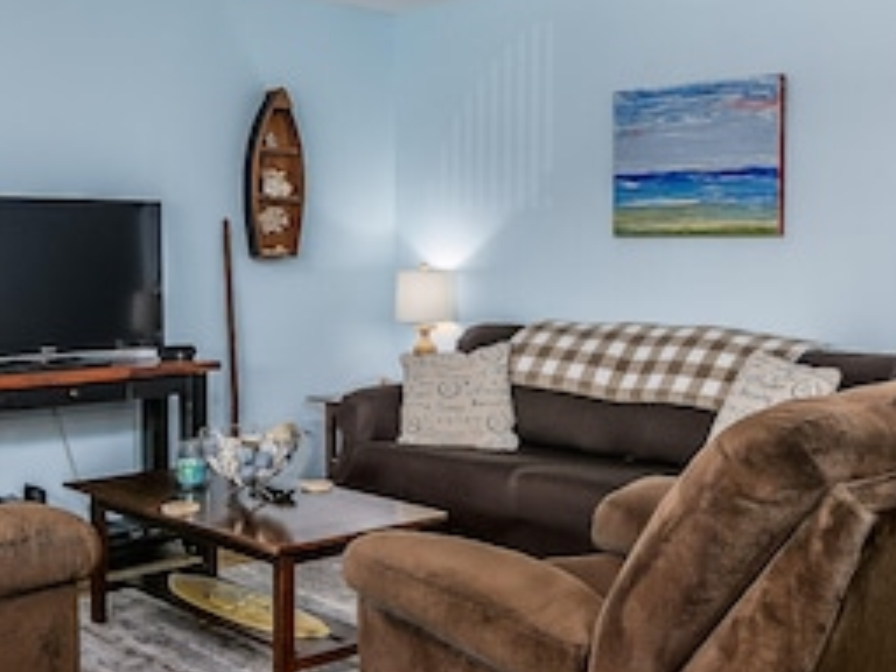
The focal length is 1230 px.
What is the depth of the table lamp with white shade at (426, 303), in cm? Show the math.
Endpoints: (426, 263), (426, 353)
Actual size ≈ 41.2 cm
Size in pixels = 353 − 263 = 90 px
Depth = focal length × actual size / size in pixels = 1230 × 41.2 / 90 = 563.1 cm
